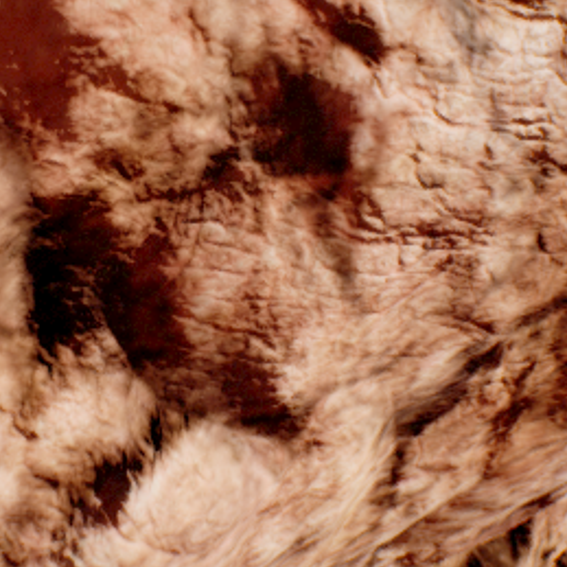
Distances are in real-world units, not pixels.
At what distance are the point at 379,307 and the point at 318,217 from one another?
339 mm

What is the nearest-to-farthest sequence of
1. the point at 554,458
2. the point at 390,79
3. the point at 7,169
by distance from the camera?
the point at 7,169 → the point at 390,79 → the point at 554,458

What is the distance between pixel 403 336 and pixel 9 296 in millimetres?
1113

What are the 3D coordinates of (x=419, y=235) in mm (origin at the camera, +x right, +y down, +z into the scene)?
(342, -139, 1936)

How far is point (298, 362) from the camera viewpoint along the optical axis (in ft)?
6.58

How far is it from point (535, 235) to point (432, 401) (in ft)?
2.08

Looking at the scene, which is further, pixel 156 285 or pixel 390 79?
pixel 156 285

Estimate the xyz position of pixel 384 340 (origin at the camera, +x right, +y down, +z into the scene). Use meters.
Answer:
(0.27, 0.15, 2.11)

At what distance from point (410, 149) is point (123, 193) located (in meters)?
0.71

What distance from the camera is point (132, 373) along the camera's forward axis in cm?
192

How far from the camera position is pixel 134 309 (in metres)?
1.85

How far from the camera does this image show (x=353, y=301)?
6.40 feet

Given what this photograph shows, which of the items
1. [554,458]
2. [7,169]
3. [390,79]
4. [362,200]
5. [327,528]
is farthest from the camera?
[554,458]

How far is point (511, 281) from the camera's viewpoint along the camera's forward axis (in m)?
2.18

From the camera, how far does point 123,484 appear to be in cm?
183

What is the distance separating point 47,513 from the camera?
178 centimetres

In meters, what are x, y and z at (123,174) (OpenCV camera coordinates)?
(-0.39, -0.27, 1.64)

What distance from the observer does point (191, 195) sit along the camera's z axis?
1.73 meters

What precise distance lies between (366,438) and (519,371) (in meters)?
0.60

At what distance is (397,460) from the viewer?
8.75ft

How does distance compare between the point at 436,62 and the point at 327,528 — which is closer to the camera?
the point at 436,62

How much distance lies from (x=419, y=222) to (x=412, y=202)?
68 mm

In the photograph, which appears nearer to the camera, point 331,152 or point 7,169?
point 7,169
